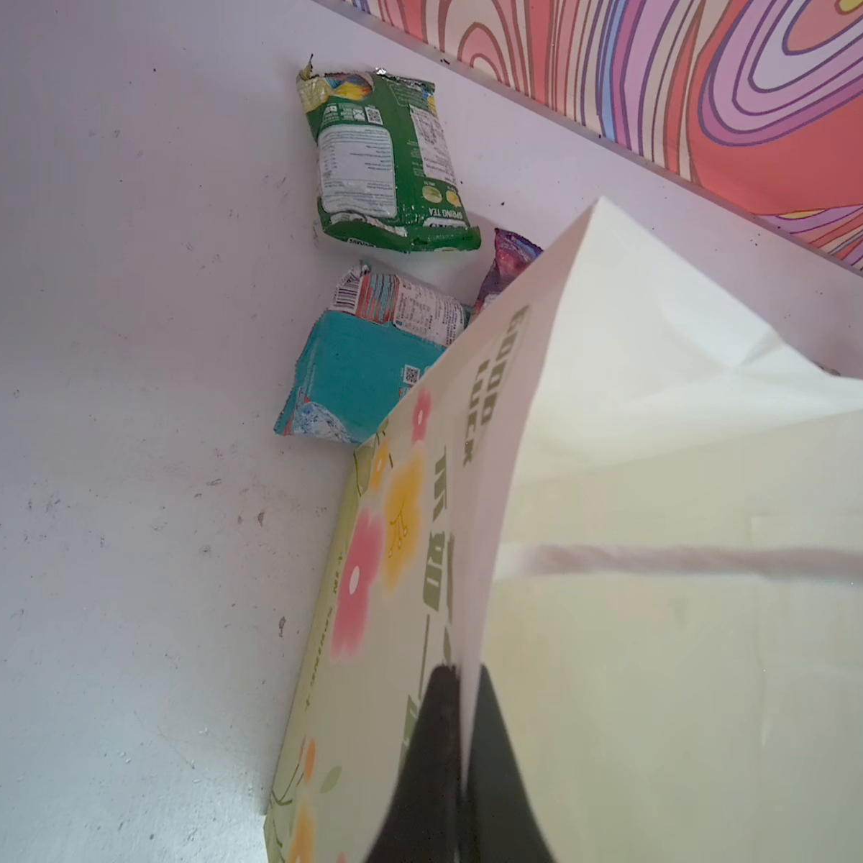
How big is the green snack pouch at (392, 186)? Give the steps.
Actual span ≈ 13.8 cm
Endpoints: (374, 71), (403, 251)
Apparent span = √((403 - 374)² + (251 - 71)²) = 182 px
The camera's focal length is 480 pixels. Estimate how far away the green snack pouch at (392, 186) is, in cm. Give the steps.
Depth = focal length × actual span / apparent span = 480 × 13.8 / 182 = 36.4 cm
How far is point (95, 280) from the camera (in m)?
0.30
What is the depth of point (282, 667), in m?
0.29
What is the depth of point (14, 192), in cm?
29.2
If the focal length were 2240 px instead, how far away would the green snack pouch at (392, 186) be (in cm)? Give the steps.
Depth = focal length × actual span / apparent span = 2240 × 13.8 / 182 = 169.8 cm
